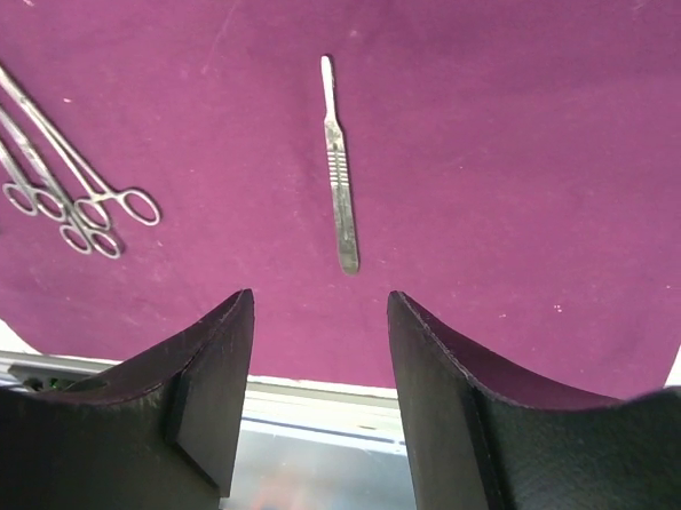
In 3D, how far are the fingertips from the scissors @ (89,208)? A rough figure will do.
23 cm away.
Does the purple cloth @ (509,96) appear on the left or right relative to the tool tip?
right
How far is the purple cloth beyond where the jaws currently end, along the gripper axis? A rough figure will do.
That'd be 8 cm.
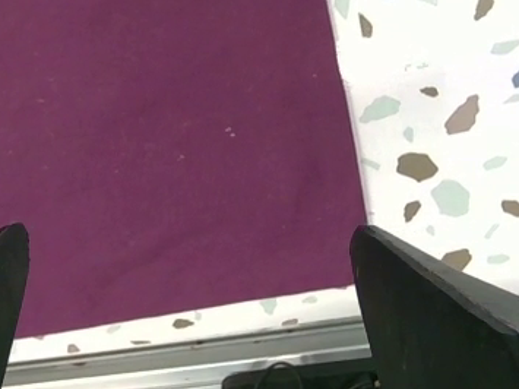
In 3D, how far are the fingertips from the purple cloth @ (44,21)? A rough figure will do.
19 cm away.
